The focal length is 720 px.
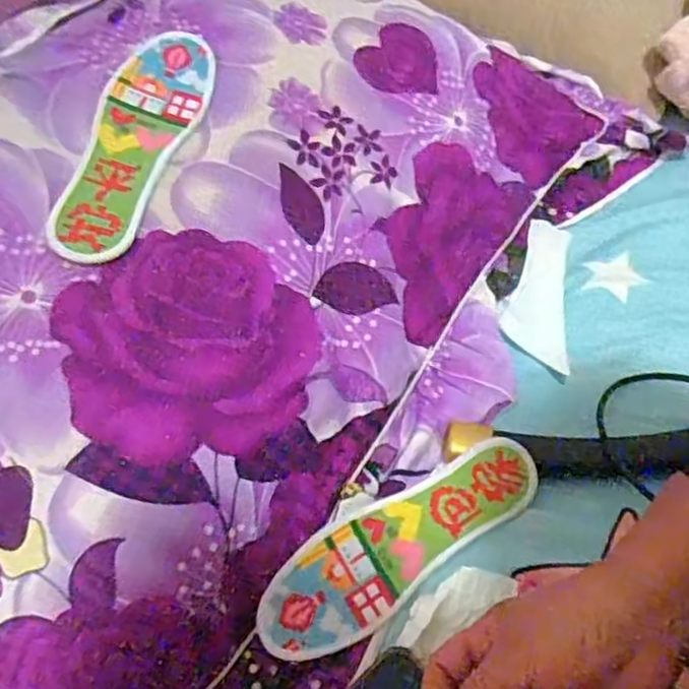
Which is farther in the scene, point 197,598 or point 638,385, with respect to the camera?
point 638,385

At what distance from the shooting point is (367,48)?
59.4cm

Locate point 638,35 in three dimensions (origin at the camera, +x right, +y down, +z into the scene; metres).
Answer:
(0.299, -0.314, 0.727)

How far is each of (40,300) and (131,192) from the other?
3.81 inches

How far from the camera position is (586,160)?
670mm

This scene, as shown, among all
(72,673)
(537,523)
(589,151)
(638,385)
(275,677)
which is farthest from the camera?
(589,151)

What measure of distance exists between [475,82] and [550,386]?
0.893 feet

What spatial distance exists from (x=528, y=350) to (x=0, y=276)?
1.263ft

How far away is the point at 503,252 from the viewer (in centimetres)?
60.7

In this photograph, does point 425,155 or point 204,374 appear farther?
point 425,155

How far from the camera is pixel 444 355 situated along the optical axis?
1.836 feet

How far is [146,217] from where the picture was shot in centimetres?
47.8

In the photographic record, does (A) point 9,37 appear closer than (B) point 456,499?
No

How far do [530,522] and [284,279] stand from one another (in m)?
0.238

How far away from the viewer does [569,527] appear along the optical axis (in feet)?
1.605

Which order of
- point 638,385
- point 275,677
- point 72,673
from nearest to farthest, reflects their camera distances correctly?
point 72,673 → point 275,677 → point 638,385

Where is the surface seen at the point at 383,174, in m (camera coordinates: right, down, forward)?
(0.030, -0.131, 0.549)

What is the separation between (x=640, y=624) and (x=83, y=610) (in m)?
0.277

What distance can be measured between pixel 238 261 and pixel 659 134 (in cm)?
43.9

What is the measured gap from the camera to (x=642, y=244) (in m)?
0.637

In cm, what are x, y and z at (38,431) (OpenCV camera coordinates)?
(-17.6, 5.0, 41.0)

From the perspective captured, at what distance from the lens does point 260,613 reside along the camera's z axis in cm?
44.7

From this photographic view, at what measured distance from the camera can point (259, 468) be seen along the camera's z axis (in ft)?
1.479
